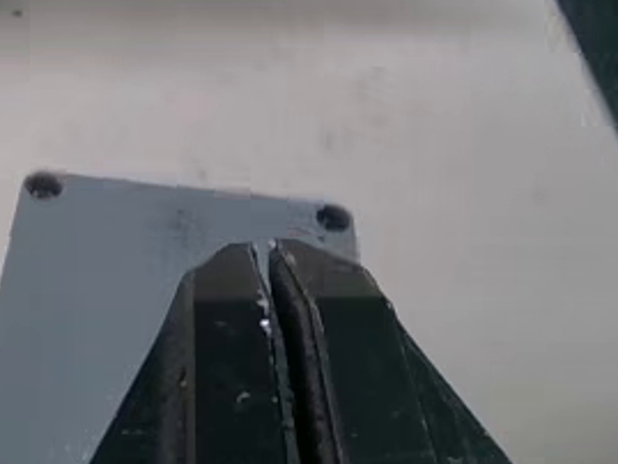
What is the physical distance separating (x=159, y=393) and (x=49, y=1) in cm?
27.1

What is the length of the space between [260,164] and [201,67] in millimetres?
47

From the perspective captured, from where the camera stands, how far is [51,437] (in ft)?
0.496

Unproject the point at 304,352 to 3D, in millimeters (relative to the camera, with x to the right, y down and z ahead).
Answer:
(-1, 10, 74)

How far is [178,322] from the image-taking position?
7.6 centimetres

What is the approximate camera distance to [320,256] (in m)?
0.087

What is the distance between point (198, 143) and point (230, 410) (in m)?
0.219

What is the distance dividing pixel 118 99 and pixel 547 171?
0.468ft

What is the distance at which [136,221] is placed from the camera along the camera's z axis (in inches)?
7.25

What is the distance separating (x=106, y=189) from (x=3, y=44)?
0.131 metres

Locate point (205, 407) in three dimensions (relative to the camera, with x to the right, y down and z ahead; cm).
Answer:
(-0.8, 1.3, 6.7)

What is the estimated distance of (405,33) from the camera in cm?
34.3

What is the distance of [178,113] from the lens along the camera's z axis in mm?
287

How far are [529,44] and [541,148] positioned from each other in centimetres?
5.8

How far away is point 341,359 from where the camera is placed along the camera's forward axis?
0.072 metres

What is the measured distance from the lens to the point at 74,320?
0.166 meters

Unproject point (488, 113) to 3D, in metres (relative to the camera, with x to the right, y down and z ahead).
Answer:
(0.061, -0.041, 0.322)

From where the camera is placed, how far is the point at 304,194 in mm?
277
